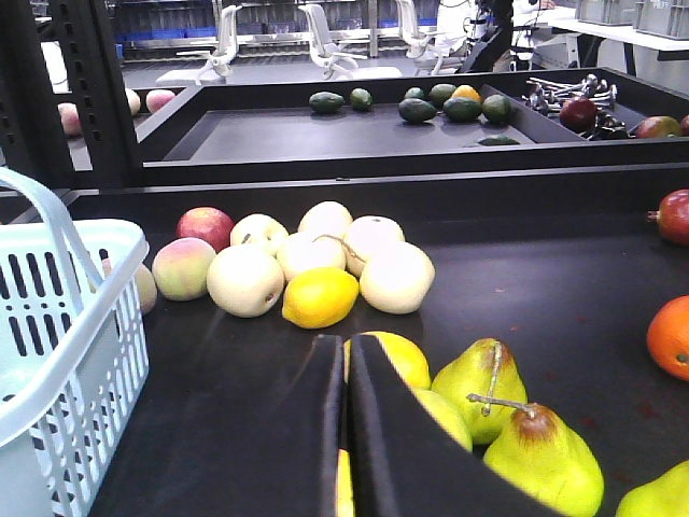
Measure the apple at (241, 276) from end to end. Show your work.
Actual span ≈ 8.4 cm
Opposite edges: (218, 253), (271, 306)
Span in pixels = √((271 - 218)² + (306 - 253)²) = 75 px
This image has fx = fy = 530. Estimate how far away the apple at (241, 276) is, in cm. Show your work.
Distance = focal length × actual span / span in pixels = 530 × 8.4 / 75 = 59.4 cm
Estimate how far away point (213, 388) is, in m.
0.52
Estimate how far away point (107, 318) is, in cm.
41.8
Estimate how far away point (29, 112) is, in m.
0.82
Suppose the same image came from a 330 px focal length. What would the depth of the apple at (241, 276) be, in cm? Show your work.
Distance = focal length × actual span / span in pixels = 330 × 8.4 / 75 = 37.0 cm
